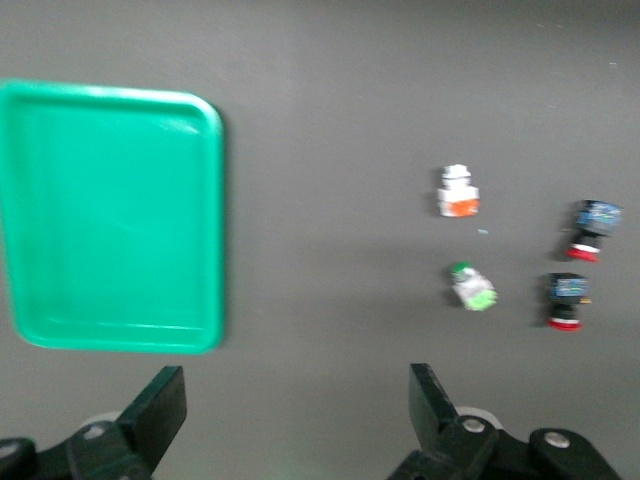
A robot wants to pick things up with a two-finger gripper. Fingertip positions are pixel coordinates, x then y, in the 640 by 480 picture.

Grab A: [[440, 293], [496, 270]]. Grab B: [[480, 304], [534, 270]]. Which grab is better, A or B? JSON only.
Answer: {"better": "A", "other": "finger_hits_object"}

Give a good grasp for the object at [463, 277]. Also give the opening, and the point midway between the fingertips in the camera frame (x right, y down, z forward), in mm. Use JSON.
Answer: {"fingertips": [[448, 294], [487, 271]], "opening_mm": 61, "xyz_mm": [199, 53, 529]}

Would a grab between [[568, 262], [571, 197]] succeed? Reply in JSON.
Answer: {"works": false, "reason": "slips"}

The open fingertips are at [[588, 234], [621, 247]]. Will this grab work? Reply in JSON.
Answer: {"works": false, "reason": "finger_hits_object"}

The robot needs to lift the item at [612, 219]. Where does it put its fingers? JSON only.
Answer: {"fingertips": [[580, 260], [584, 195]]}

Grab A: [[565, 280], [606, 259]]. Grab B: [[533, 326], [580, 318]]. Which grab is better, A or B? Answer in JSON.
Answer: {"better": "B", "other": "finger_hits_object"}

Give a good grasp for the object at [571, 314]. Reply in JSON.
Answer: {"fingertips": [[534, 298], [591, 286]]}

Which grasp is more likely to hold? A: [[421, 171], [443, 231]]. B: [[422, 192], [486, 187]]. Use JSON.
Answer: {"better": "B", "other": "slips"}

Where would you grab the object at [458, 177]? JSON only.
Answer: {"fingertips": [[431, 192], [476, 186]]}

